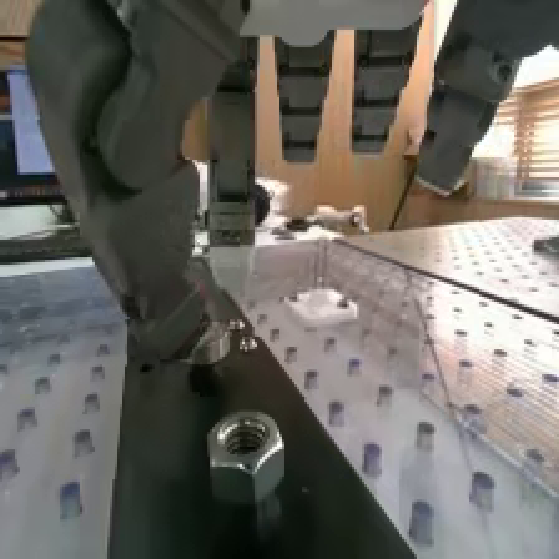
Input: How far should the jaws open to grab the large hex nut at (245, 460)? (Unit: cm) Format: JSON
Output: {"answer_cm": 1.8}
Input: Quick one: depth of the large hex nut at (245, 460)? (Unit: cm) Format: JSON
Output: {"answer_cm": 7.9}
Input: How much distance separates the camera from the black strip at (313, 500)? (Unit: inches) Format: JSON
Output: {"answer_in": 3.6}
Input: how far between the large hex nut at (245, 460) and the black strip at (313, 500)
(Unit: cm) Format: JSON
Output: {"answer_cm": 2.5}
